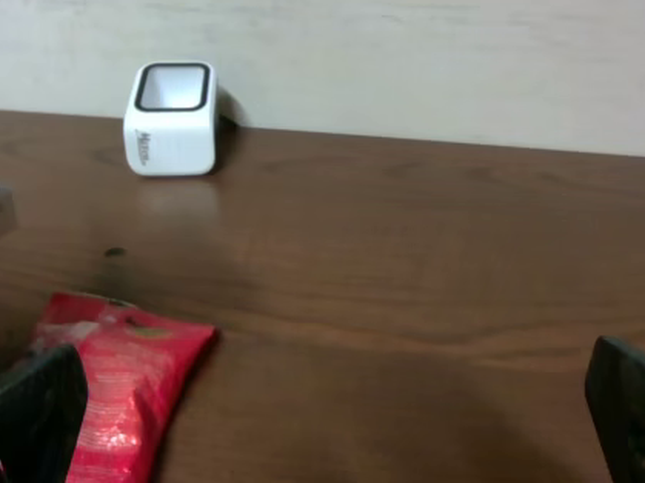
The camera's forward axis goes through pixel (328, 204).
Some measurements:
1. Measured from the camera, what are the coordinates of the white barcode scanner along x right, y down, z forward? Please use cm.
-15.1, -8.1, 47.9
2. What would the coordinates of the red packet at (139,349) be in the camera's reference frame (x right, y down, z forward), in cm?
-10.2, 7.9, 26.8
